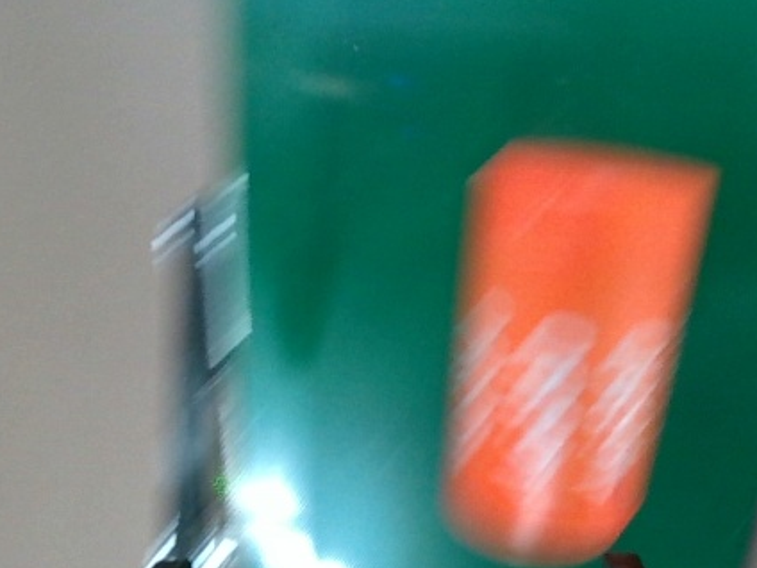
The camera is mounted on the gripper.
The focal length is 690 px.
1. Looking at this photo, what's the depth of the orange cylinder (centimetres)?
15.5 cm
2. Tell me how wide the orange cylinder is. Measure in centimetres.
5.8 cm
